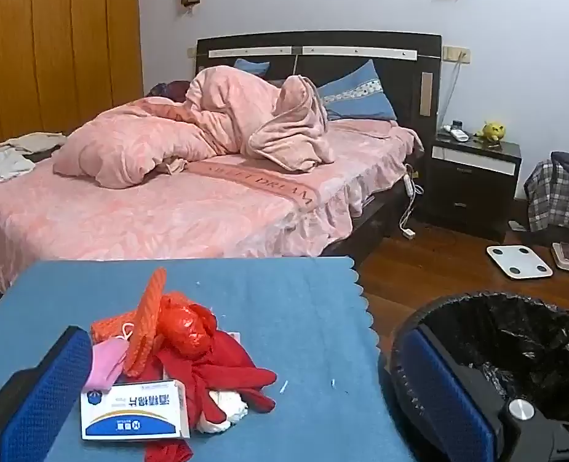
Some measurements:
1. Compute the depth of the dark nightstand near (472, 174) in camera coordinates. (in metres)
Close to 1.75m.
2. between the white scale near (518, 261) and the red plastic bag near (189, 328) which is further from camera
The white scale lies farther out.
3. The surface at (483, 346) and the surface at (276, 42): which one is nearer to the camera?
I'd say the surface at (483, 346).
